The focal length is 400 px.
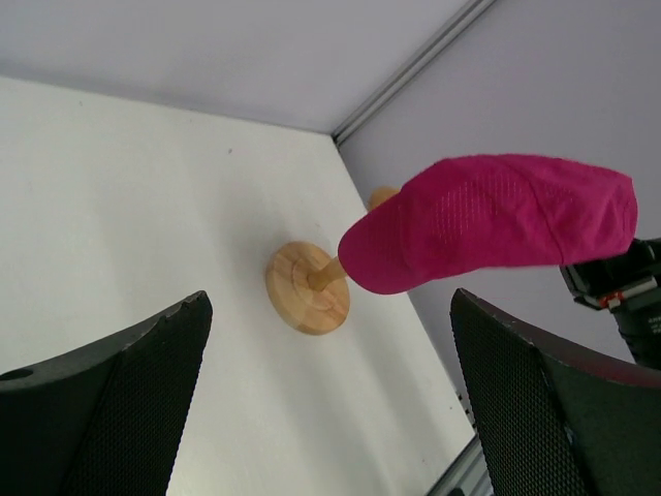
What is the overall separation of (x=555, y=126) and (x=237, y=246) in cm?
58.9

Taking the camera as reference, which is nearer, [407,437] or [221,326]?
[221,326]

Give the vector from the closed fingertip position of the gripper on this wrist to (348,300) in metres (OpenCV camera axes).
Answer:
(0.026, 0.064, 0.528)

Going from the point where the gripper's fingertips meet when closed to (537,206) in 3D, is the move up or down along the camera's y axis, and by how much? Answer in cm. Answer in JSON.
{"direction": "up", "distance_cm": 5.1}

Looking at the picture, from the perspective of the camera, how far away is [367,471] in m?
0.564

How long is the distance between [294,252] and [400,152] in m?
0.409

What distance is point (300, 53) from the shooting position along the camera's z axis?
674mm

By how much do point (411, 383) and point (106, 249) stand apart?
53.2 centimetres

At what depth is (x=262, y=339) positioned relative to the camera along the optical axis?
548mm

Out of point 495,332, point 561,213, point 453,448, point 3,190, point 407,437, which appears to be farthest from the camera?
point 453,448

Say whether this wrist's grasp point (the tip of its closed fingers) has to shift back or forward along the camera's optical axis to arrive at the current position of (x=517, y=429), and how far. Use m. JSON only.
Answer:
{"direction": "back", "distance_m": 0.052}

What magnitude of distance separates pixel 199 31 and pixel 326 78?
0.278 m

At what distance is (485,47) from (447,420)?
70.8cm

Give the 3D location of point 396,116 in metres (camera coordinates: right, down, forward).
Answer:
(0.139, -0.302, 0.901)

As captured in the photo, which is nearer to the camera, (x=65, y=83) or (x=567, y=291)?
(x=65, y=83)

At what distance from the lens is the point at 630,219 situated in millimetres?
315

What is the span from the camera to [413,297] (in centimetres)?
89.9

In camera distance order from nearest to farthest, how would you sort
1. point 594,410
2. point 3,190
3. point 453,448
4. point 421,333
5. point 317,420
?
point 594,410
point 3,190
point 317,420
point 453,448
point 421,333

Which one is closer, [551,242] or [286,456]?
[551,242]

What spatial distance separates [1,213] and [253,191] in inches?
13.48

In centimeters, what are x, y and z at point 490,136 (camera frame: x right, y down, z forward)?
(30.4, -22.2, 78.2)

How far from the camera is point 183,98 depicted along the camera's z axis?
0.647 metres

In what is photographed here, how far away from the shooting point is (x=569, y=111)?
69.6 centimetres

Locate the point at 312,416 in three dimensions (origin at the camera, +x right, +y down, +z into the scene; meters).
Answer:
(-0.029, 0.224, 0.544)

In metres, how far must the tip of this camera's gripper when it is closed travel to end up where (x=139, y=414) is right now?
0.073

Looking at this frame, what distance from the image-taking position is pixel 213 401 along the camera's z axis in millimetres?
463

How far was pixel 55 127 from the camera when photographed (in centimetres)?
48.6
